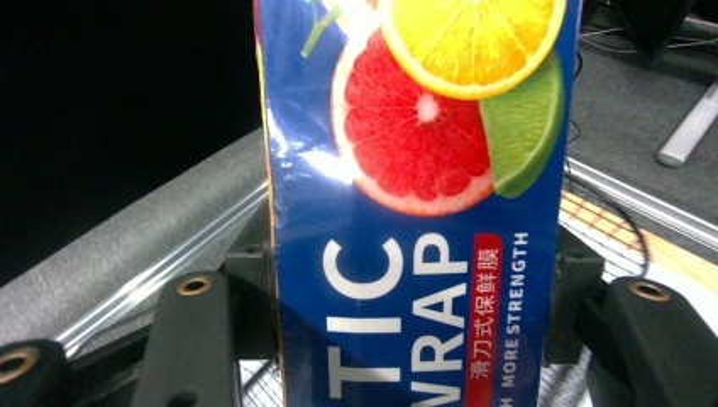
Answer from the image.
**I want to know how far the spot at 598,241 is from the camera. Measure in m.**
Depth: 0.38 meters.

**Of the spot at 576,206 and the spot at 644,70, which is a longer way from the camera?**
Looks like the spot at 644,70.

**Is the spot at 629,151 or the spot at 624,72 the nearer one?**
It's the spot at 629,151.

**Is it more than 1.1 meters from the camera to the spot at 664,78?**
yes

**What's the depth to the spot at 646,83? Measure in m.**
Estimated at 1.39 meters.

**How far from the spot at 576,206 is the spot at 664,78? Measure in m.**
I'd say 1.43 meters.

